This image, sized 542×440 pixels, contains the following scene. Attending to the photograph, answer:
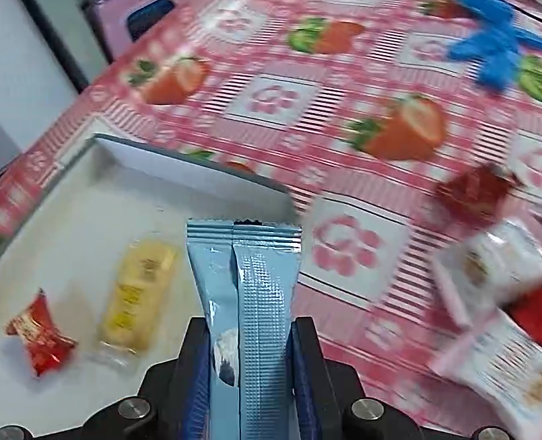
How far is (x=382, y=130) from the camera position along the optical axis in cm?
32.7

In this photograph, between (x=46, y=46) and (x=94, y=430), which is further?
(x=46, y=46)

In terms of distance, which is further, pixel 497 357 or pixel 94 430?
pixel 497 357

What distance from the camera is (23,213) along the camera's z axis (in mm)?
334

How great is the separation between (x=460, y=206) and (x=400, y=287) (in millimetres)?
68

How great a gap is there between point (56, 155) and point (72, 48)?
2.966 ft

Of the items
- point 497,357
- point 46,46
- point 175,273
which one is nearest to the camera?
point 497,357

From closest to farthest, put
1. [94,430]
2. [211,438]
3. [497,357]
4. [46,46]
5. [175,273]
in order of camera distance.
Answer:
[94,430] < [211,438] < [497,357] < [175,273] < [46,46]

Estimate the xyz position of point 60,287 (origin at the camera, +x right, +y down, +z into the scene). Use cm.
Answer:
(-16.7, 5.4, 29.8)

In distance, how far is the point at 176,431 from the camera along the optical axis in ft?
0.239

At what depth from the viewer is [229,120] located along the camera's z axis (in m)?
0.375

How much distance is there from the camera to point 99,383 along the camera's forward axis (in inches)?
9.63

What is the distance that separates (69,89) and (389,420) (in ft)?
4.340

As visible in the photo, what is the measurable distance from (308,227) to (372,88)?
0.161 meters

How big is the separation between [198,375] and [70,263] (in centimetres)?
26.2

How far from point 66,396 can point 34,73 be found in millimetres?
1124

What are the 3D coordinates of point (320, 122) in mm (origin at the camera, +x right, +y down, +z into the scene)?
(42, -84, 348)

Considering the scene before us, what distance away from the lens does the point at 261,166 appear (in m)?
0.331

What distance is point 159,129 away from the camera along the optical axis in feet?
1.277

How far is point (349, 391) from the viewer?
0.087 m

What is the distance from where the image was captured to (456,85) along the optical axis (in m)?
0.341

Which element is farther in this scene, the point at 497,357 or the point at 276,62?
the point at 276,62

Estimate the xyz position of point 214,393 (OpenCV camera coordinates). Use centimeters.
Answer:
(-1.5, 4.7, 10.5)
